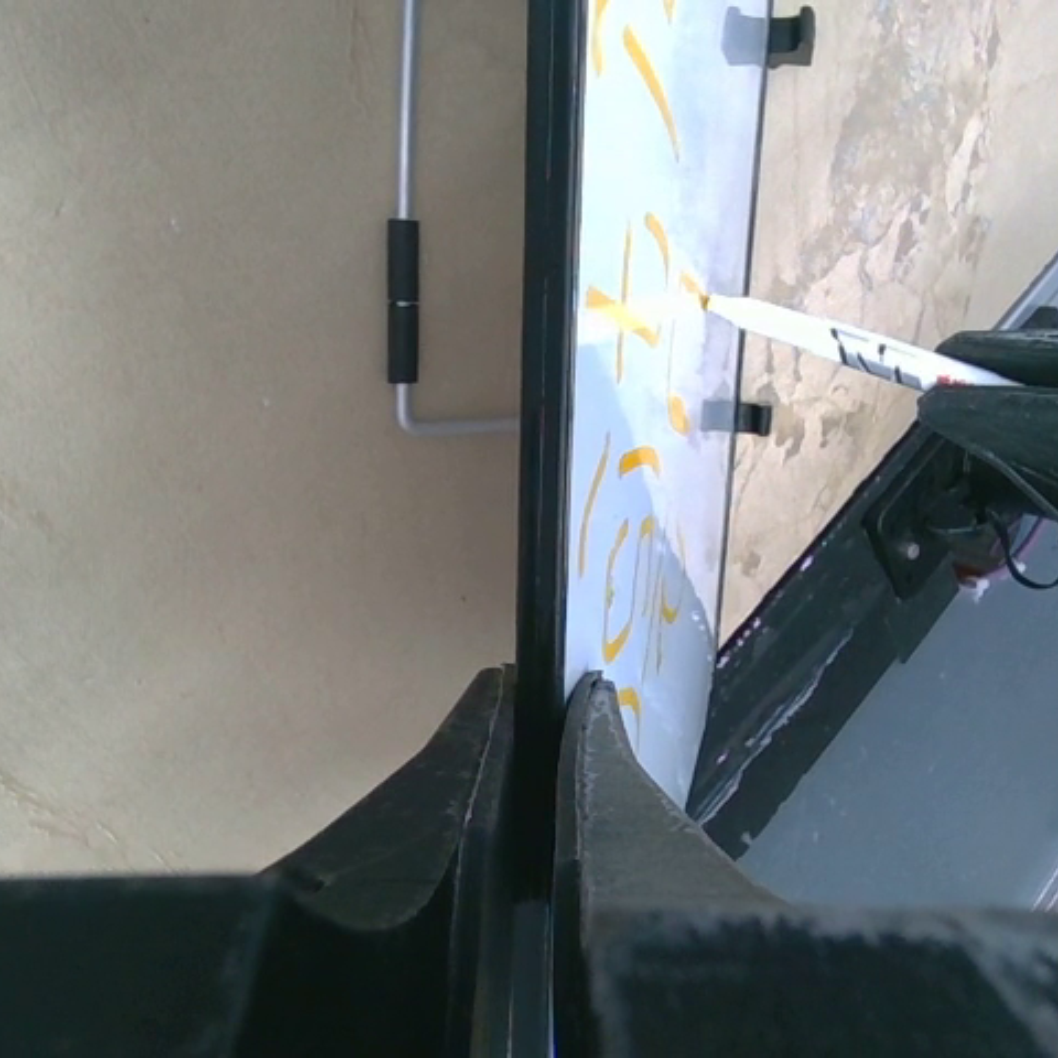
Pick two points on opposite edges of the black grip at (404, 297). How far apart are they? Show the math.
True size ≈ 5.3 cm
Edge pixels: (404, 221), (404, 382)
Apparent size = 382 − 221 = 161 px
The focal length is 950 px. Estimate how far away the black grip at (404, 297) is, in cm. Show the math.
Depth = focal length × true size / apparent size = 950 × 5.3 / 161 = 31.3 cm
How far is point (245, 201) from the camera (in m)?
0.278
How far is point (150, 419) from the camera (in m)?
0.277
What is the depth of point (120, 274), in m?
0.262
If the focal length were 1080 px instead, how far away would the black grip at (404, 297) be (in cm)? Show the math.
Depth = focal length × true size / apparent size = 1080 × 5.3 / 161 = 35.6 cm
